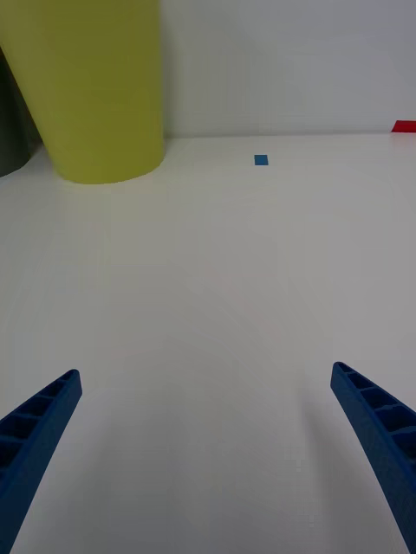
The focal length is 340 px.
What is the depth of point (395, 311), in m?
0.252
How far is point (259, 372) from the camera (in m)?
0.216
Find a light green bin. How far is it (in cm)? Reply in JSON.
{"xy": [95, 86], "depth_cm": 36.6}
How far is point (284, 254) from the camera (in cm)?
31.3
